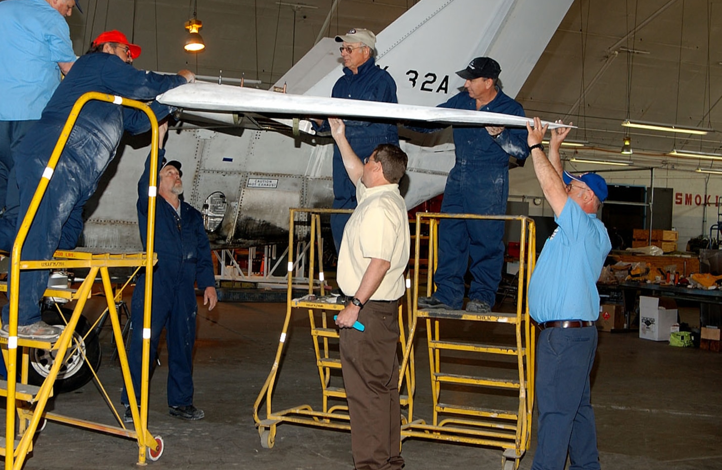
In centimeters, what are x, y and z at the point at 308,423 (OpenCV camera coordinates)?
(-39, 141, 539)

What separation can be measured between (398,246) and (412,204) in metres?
4.60

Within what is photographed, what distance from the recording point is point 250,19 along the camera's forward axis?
2016 centimetres

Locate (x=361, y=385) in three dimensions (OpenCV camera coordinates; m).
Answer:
(0.00, 0.92, 4.39)

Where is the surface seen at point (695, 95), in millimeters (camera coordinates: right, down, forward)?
(12475, -5218, 27434)

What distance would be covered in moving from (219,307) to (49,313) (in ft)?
21.0

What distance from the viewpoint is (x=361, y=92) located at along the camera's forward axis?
17.5 feet

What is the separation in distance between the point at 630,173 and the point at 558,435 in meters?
31.8

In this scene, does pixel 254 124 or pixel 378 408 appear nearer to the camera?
pixel 378 408

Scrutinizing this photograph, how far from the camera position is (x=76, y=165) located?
171 inches

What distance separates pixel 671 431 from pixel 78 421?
4959mm

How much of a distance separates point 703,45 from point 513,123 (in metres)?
24.2

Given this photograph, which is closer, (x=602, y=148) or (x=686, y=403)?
(x=686, y=403)

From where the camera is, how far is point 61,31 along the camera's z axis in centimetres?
442

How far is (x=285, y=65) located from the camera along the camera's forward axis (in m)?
21.5

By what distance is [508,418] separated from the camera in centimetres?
550

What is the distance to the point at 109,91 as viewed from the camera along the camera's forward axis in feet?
14.7

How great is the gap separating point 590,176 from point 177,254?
341 centimetres

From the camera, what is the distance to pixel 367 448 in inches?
172

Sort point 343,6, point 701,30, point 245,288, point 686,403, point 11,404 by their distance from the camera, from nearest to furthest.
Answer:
1. point 11,404
2. point 686,403
3. point 245,288
4. point 343,6
5. point 701,30

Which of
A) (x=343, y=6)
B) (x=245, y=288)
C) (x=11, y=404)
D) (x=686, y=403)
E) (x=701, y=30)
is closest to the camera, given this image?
(x=11, y=404)

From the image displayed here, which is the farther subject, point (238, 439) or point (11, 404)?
point (238, 439)

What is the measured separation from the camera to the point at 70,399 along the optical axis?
6.50 m
